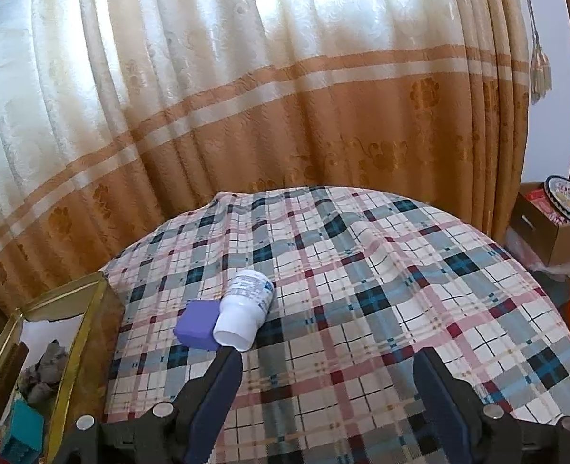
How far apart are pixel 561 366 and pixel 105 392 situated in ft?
1.136

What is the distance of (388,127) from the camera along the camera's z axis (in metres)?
0.608

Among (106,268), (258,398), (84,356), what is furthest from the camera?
(106,268)

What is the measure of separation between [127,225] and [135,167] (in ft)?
0.533

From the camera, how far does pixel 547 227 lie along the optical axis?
55.3cm

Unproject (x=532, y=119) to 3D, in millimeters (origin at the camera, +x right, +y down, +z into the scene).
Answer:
(778, -415, 652)

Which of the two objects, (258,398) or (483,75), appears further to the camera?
(483,75)

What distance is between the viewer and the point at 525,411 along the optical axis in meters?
0.090

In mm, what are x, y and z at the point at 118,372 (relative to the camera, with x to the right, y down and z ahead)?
(-159, 120, 216)

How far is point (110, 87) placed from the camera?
0.469m

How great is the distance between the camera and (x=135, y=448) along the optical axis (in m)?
0.051

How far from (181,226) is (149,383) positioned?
0.248 metres

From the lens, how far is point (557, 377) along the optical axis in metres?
0.094

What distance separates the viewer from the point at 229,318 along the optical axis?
19.2 cm

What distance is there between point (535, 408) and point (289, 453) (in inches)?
5.48

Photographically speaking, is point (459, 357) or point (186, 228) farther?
point (186, 228)

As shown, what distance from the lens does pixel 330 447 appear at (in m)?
0.124

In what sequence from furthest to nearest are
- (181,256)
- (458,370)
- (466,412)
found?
(181,256), (458,370), (466,412)

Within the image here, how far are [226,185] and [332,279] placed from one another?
1.314 feet

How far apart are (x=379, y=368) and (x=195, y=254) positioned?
0.251 metres

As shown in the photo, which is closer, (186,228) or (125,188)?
(186,228)

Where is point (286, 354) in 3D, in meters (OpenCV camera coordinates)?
(-0.001, 0.084, 0.189)

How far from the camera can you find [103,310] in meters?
0.250
